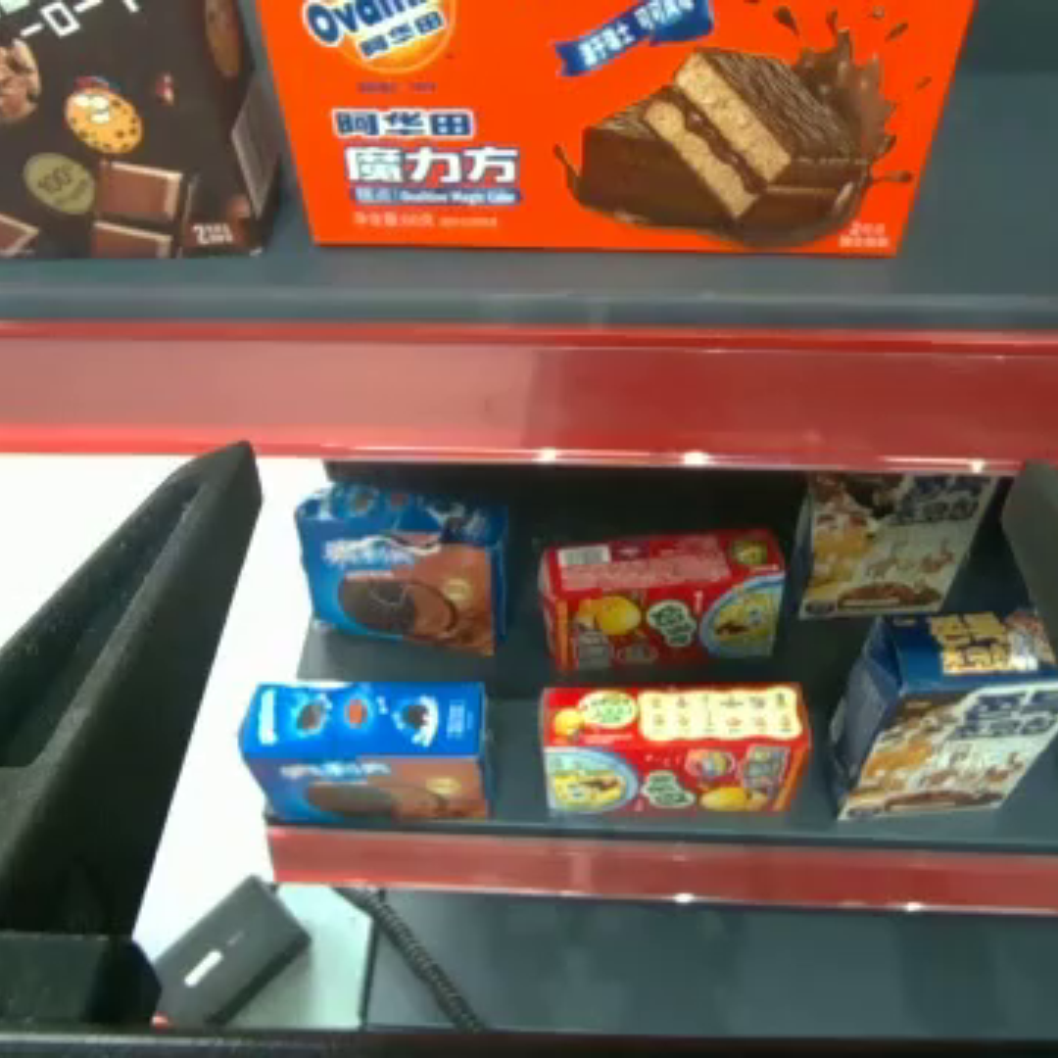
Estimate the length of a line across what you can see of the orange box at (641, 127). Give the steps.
Actual size ≈ 16.9 cm
Opposite edges: (289, 127), (933, 127)
Size in pixels = 933 - 289 = 644 px
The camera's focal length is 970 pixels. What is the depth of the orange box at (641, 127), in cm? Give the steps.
Distance = focal length · actual size / size in pixels = 970 · 16.9 / 644 = 25.5 cm
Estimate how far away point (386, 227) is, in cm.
28.2
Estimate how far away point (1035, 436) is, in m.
0.275
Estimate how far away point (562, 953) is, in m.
0.969
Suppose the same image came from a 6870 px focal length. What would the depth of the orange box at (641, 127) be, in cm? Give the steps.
Distance = focal length · actual size / size in pixels = 6870 · 16.9 / 644 = 180.3 cm
